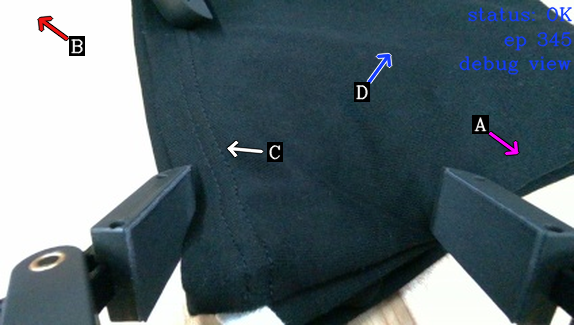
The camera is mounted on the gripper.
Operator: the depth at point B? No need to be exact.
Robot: 156 mm
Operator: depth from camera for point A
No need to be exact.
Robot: 106 mm
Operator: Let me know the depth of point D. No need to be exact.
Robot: 137 mm
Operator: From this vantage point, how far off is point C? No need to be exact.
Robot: 98 mm
